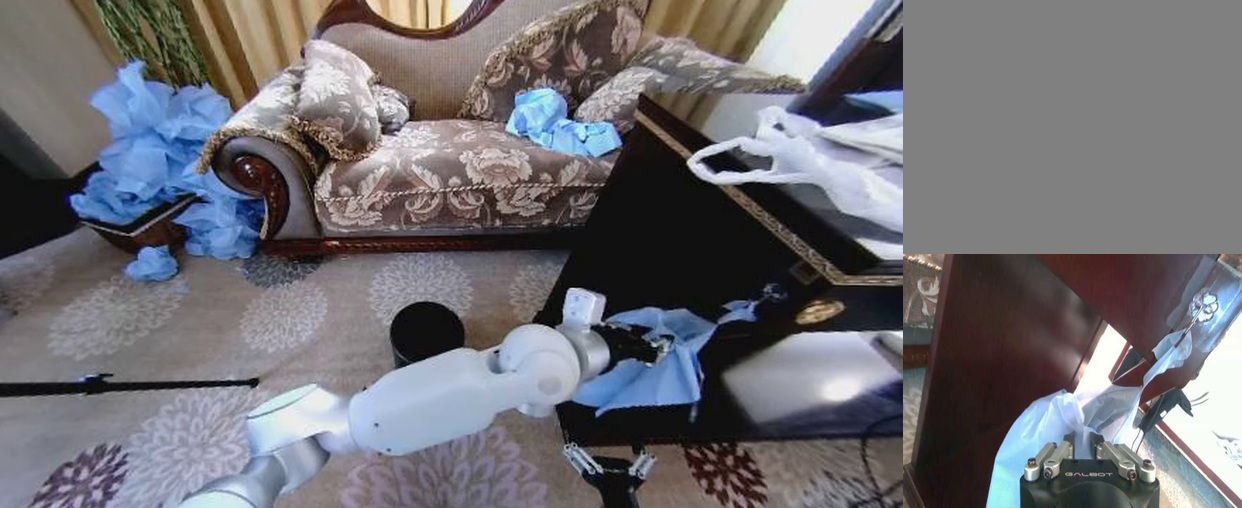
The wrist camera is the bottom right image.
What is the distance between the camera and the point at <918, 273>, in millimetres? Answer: I'd estimate 553 mm.
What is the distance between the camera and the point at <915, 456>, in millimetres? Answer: I'd estimate 497 mm.
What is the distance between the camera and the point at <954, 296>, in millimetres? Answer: I'd estimate 377 mm.
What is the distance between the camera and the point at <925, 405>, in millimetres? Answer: I'd estimate 443 mm.
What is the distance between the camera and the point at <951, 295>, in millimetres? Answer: I'd estimate 370 mm.
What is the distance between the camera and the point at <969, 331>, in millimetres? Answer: I'd estimate 434 mm.
